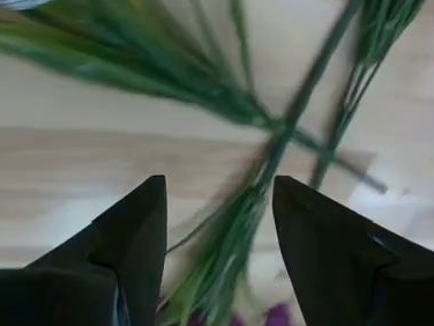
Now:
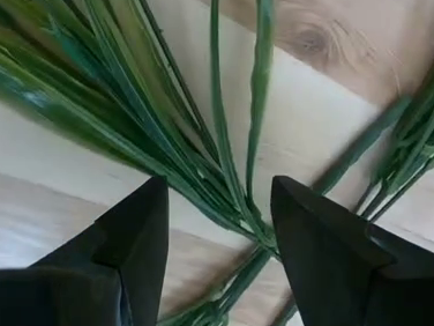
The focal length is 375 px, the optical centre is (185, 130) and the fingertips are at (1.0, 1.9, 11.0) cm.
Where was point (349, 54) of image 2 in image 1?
out of view
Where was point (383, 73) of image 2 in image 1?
out of view
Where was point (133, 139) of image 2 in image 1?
[155, 78]
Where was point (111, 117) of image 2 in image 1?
[137, 66]
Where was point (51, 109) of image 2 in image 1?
[97, 73]
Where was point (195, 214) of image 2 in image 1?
[217, 124]
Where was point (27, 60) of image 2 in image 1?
[73, 45]
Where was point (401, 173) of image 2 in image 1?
[372, 49]
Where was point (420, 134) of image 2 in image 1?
[379, 14]
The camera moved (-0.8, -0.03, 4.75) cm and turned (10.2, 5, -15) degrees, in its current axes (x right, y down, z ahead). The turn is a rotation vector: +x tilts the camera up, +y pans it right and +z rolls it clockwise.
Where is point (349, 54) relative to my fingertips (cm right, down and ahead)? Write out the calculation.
Same point in image 1: out of view, so can't triangulate
Depth by eye ≈ 14.3 cm
Right of the camera = (x − centre x) × depth / focal length = (349 − 185) × 14.3 / 375 = 6.3 cm
Down from the camera = (y − centre y) × depth / focal length = (54 − 130) × 14.3 / 375 = -2.9 cm
From the fingertips = (right, down, depth) − fingertips = (6.3, -2.9, 14.3) − (1.0, 1.9, 11.0) = (5.3, -4.8, 3.3) cm
Between the fingers? no
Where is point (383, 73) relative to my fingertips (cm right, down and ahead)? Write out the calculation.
Same point in image 1: out of view, so can't triangulate
Depth by eye ≈ 15.0 cm
Right of the camera = (x − centre x) × depth / focal length = (383 − 185) × 15.0 / 375 = 7.9 cm
Down from the camera = (y − centre y) × depth / focal length = (73 − 130) × 15.0 / 375 = -2.3 cm
From the fingertips = (right, down, depth) − fingertips = (7.9, -2.3, 15.0) − (1.0, 1.9, 11.0) = (6.9, -4.2, 4.0) cm
Between the fingers? no
